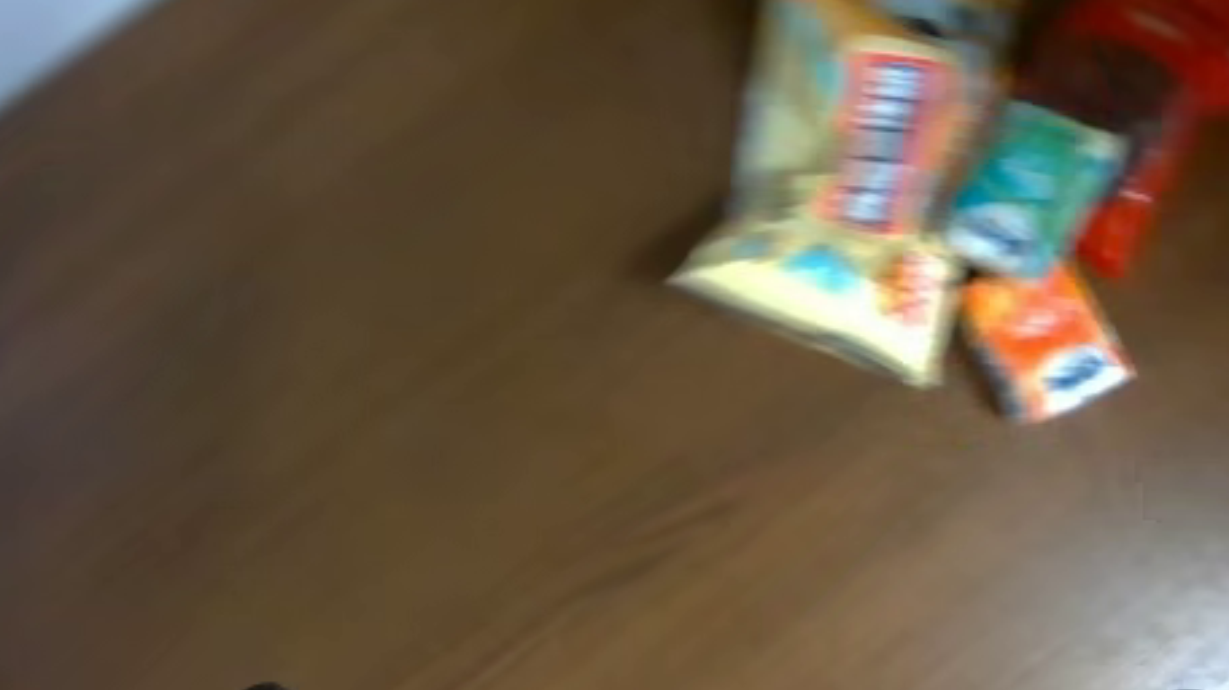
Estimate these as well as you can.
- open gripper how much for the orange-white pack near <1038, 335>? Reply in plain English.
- Close to 65 millimeters.
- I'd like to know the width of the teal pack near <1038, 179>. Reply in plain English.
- Best guess: 57 millimeters.
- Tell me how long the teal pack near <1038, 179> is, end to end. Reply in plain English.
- Roughly 81 millimeters at its longest.
